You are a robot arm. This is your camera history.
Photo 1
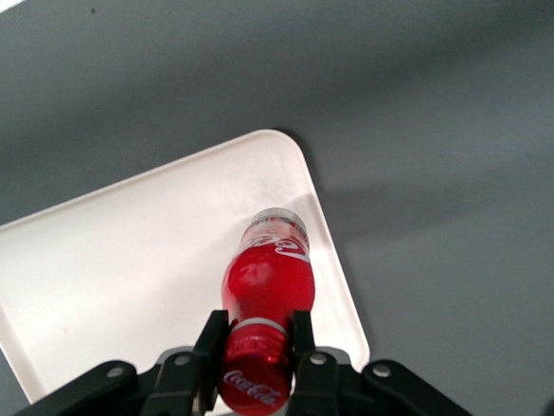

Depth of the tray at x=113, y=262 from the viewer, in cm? 37.2
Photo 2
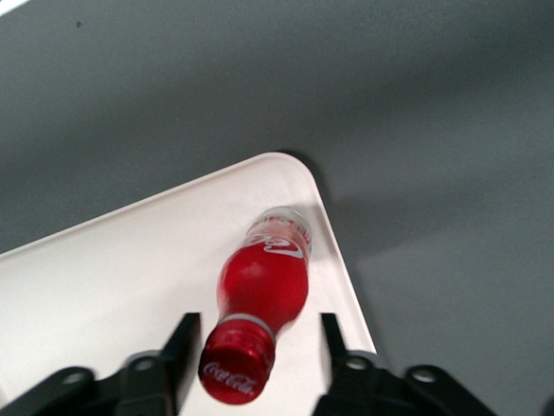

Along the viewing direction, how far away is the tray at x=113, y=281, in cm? 32.8
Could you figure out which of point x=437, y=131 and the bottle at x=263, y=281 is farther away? point x=437, y=131
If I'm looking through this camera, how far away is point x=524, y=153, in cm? 28.3
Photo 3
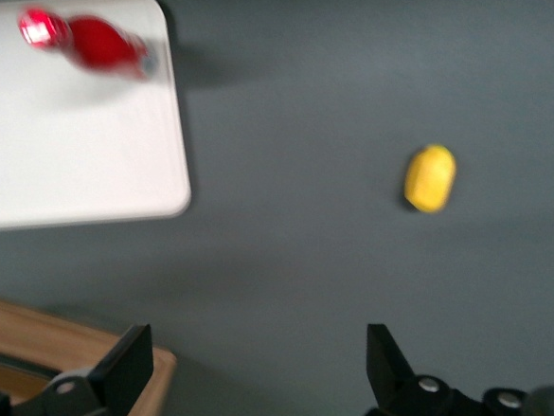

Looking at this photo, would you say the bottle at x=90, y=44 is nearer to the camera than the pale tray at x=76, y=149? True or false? true
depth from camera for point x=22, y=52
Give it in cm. 43.4
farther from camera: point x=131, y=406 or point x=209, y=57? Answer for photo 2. point x=209, y=57
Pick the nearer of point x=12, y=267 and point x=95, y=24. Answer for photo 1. point x=95, y=24
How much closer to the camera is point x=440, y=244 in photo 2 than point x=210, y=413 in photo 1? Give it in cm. 10.2
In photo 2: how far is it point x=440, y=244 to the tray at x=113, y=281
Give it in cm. 28.7
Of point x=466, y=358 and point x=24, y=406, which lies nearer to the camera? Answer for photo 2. point x=24, y=406
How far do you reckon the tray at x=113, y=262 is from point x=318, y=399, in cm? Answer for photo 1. 33.8
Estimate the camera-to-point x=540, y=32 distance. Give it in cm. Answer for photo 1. 30.4
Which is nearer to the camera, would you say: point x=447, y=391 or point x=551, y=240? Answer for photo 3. point x=447, y=391
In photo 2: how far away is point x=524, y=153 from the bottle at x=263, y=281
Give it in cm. 23.9
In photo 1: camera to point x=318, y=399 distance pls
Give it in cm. 8.3
